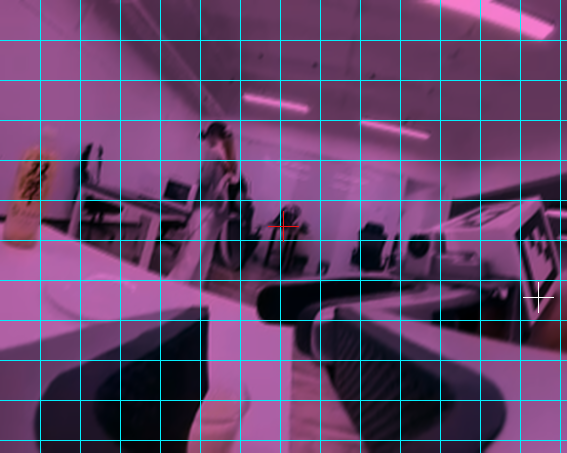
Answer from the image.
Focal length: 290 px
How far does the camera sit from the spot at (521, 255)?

Somewhere near 14.1 cm.

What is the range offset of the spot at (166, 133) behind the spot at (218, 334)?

I'd say 433.2 cm.

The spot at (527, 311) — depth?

Depth: 13.8 cm.

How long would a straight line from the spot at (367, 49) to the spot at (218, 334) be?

About 445.9 cm apart.

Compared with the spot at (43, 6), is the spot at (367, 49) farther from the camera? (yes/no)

Yes

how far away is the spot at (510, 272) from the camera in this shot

The depth is 14.7 cm.

